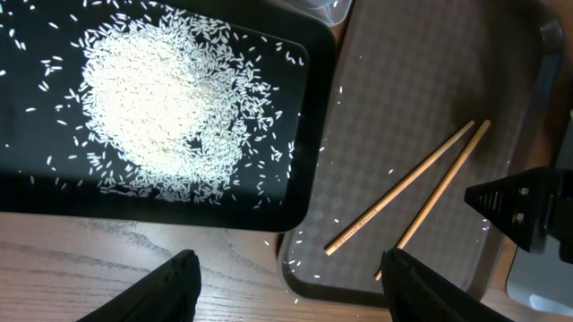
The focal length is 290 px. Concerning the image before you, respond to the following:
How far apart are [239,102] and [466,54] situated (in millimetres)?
276

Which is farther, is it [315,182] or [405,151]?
[405,151]

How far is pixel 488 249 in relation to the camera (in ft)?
1.27

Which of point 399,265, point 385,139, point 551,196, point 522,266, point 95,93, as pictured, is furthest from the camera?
point 522,266

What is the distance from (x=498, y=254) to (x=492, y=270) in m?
0.02

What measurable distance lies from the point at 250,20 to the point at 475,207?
271 millimetres

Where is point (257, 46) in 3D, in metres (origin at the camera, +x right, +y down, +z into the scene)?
(-0.029, -0.107, 0.269)

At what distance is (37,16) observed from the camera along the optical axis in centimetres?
21.8

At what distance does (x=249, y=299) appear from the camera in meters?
0.30

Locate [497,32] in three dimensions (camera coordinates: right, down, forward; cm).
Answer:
(25.7, -15.9, 35.3)

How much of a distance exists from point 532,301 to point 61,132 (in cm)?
57.5

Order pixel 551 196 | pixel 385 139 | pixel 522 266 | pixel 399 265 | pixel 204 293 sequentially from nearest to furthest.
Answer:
pixel 399 265 < pixel 551 196 < pixel 204 293 < pixel 385 139 < pixel 522 266

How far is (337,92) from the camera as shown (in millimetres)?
297

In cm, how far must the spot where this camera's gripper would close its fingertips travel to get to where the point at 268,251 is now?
21.5

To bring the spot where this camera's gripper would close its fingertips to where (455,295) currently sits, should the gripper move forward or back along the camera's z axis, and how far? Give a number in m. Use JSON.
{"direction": "back", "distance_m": 0.031}

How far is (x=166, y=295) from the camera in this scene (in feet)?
0.25

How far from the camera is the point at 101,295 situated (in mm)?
259

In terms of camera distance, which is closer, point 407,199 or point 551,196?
point 551,196

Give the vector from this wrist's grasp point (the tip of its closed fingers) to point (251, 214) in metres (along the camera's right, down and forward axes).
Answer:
(-0.035, 0.017, 0.189)

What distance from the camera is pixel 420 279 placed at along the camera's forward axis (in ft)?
0.23

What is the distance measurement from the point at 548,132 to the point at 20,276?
24.50 inches

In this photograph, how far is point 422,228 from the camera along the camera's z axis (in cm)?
35.4

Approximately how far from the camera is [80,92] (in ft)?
0.76

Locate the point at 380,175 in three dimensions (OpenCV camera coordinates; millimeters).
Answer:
(104, 16, 326)

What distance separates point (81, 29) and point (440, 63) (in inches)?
13.93

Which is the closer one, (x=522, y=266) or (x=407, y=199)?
(x=407, y=199)

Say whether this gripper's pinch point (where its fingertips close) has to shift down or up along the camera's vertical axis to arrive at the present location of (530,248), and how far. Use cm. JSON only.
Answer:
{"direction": "down", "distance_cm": 3.3}
